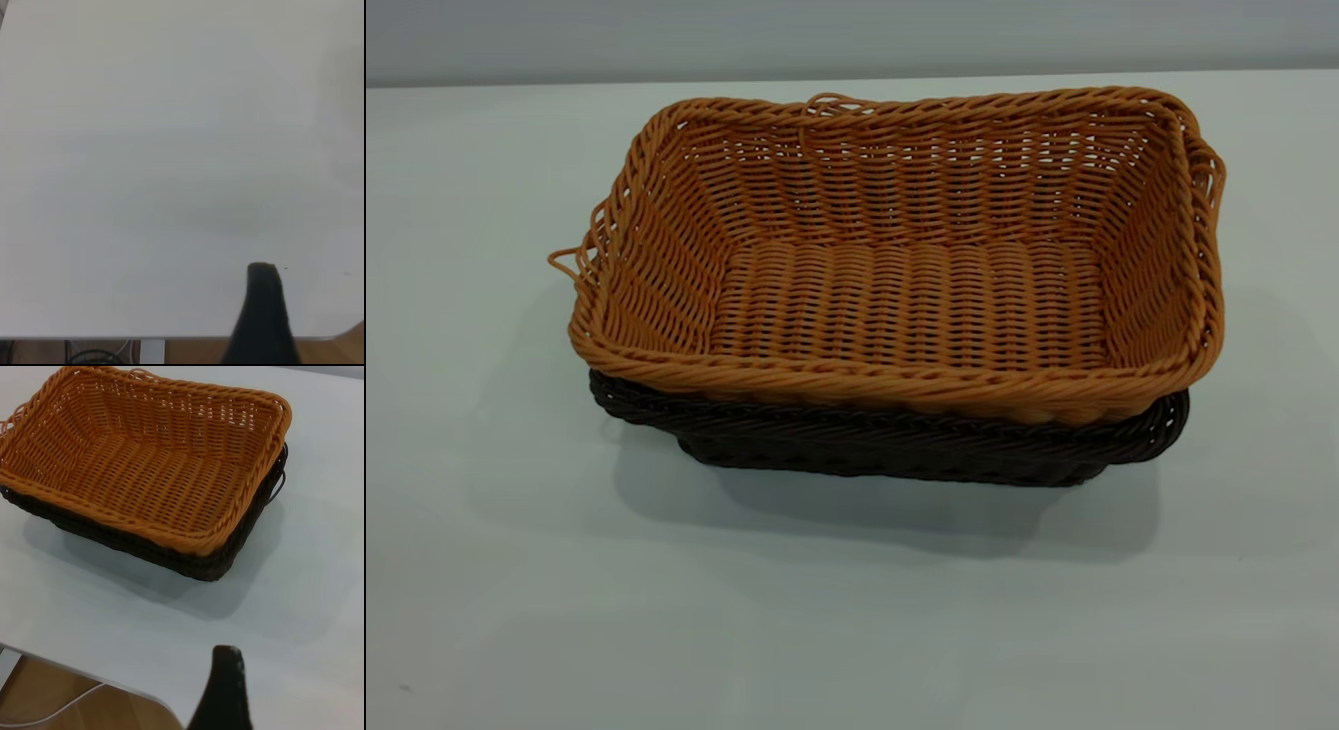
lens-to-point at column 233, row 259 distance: 48.6 centimetres
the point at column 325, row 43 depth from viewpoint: 60.5 centimetres
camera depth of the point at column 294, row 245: 48.7 centimetres
